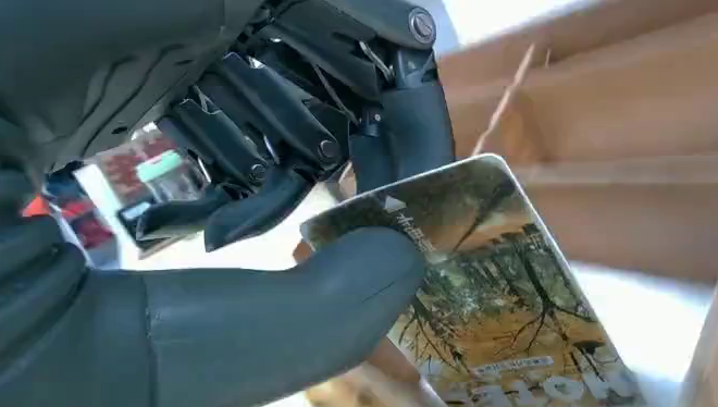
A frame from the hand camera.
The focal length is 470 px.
Question: What's the additional depth of point (515, 10) compared with point (366, 404) (cm)? Reply in plain English.
Answer: The distance from the camera to point (515, 10) exceeds that to point (366, 404) by 28.7 cm.

Question: What's the additional depth of point (514, 10) compared with point (595, 54) (cm)? Reply in plain English.
Answer: The distance from the camera to point (514, 10) exceeds that to point (595, 54) by 26.9 cm.

Question: Estimate how far point (514, 10) lies from point (366, 404) in the physical scene. Give it in cm. Reply in plain English.
Answer: Measured point to point, point (366, 404) and point (514, 10) are 41.7 cm apart.

